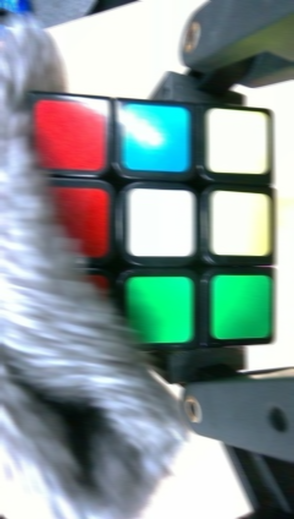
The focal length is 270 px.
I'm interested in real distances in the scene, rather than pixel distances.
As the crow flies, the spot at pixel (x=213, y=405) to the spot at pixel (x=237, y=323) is 1 inch.
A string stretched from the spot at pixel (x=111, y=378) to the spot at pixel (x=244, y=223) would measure 2 inches.
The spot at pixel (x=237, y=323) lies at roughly 3 inches from the camera.
